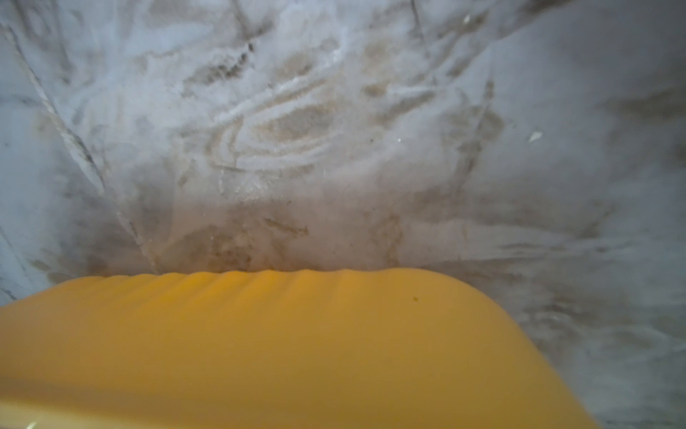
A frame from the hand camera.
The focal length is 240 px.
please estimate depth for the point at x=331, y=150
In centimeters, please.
8.4
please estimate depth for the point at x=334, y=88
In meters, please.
0.078
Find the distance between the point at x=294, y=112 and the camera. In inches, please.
3.2
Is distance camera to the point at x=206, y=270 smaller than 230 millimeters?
Yes
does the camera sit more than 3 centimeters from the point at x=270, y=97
Yes
